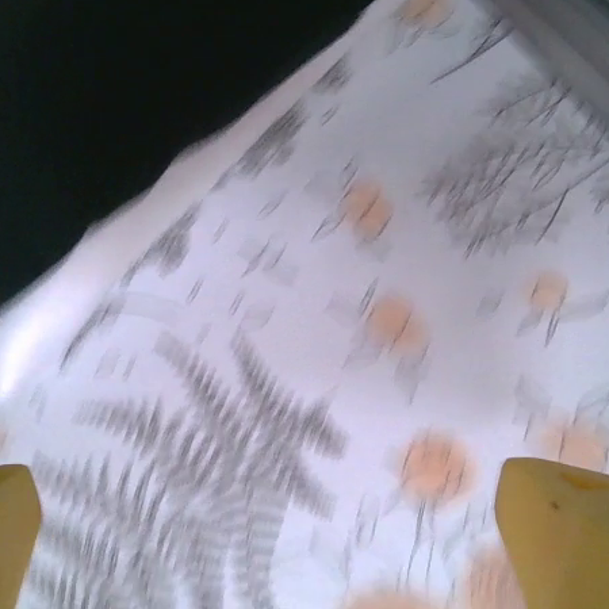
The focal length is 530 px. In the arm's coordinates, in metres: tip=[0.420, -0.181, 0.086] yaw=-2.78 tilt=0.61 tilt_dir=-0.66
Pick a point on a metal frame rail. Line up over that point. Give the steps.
Metal frame rail: at (596, 29)
Spot straight below the gripper: (346, 418)
Offset right in the picture ≈ 0.070 m
Offset up in the picture ≈ 0.102 m
Picture right, in the arm's axes = (cos(yaw), sin(yaw)) = (cos(-2.78), sin(-2.78)) = (-0.935, -0.354)
Picture up, in the arm's axes = (-sin(yaw), cos(yaw)) = (0.354, -0.935)
Move = offset right × picture right + offset up × picture up = 0.070 × (-0.935, -0.354) + 0.102 × (0.354, -0.935) = (-0.029, -0.120) m
Target = tip + move = (0.420, -0.181) + (-0.029, -0.120) = (0.391, -0.301) m
Length of the move = √((-0.029)² + (-0.120)²) = 0.123 m
Lined up before moving (within 0.02 m)? 0.123 ≥ 0.02, so no
